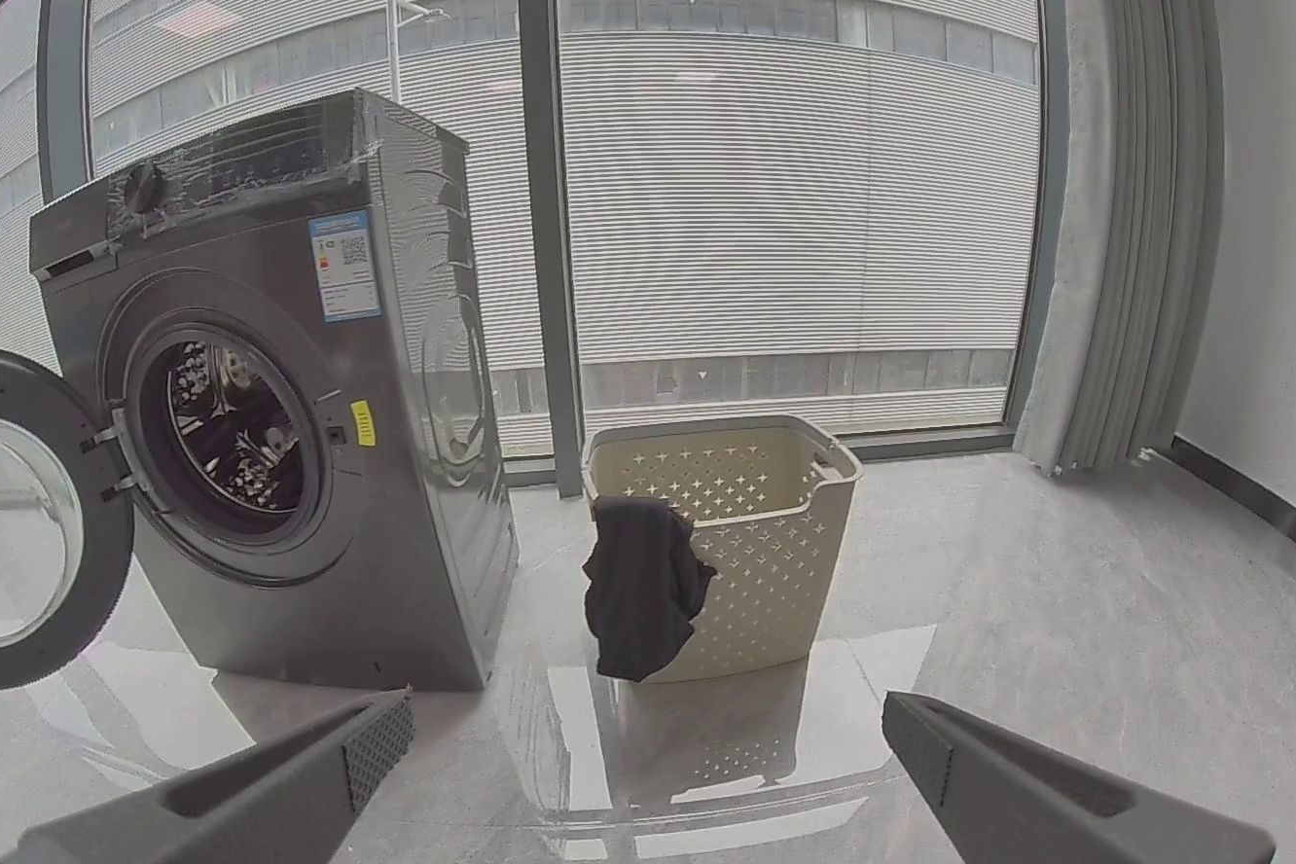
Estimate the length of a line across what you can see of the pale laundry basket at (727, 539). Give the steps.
Real size ≈ 41.5 cm
Opposite edges: (717, 418), (739, 671)
Apparent size = √((739 - 717)² + (671 - 418)²) = 254 px
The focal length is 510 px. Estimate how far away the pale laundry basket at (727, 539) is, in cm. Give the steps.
Depth = focal length × real size / apparent size = 510 × 41.5 / 254 = 83.3 cm
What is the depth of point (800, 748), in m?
0.631
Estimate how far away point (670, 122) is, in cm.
109.5
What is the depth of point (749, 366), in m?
1.369
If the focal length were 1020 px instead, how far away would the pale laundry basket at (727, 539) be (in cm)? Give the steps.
Depth = focal length × real size / apparent size = 1020 × 41.5 / 254 = 166.7 cm
